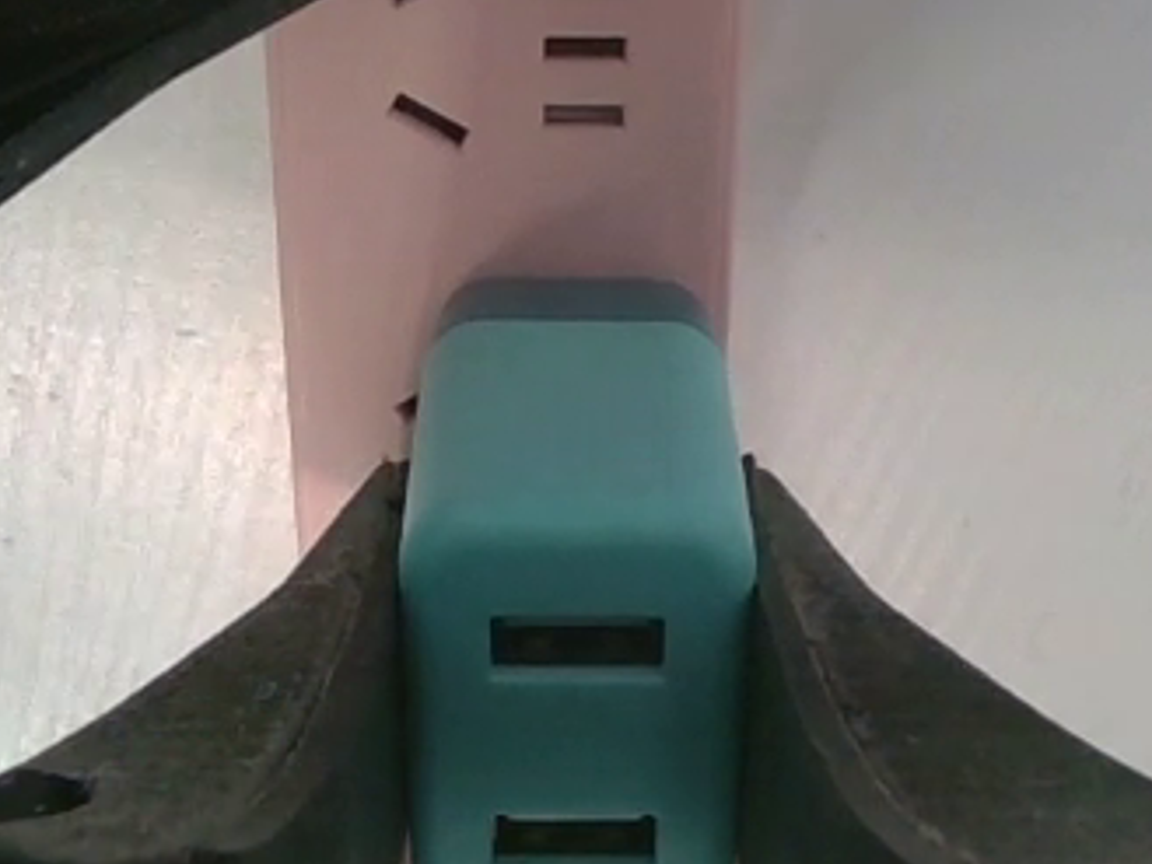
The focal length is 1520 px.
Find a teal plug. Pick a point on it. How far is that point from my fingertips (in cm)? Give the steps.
Where the fingertips would meet: pixel (577, 490), depth ≈ 14.9 cm
Teal plug: pixel (576, 564), depth ≈ 11.0 cm
Ahead = object depth − fingertip depth = 11.0 − 14.9 = -3.9 cm
Right of the fingertips ≈ 0.0 cm
Down from the fingertips ≈ 0.1 cm
Distance = √(ahead² + right² + down²) = √((-3.9)² + 0.0² + 0.1²) = 3.9 cm
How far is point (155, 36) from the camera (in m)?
0.113
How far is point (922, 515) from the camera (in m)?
0.194
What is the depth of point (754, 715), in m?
0.109
